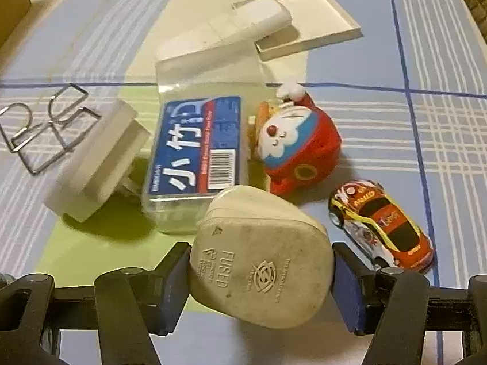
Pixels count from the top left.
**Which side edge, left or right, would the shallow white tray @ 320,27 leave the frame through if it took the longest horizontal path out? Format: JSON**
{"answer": "left"}

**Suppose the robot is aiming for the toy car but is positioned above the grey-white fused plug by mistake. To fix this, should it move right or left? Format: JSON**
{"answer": "right"}

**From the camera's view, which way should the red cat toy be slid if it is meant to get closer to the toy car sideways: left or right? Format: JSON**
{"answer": "right"}

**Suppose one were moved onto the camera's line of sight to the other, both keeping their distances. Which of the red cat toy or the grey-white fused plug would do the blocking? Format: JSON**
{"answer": "the grey-white fused plug"}

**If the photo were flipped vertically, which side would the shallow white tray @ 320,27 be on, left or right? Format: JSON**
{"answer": "right"}

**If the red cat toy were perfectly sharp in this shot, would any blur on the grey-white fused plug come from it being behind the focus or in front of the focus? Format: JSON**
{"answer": "in front of the focus"}

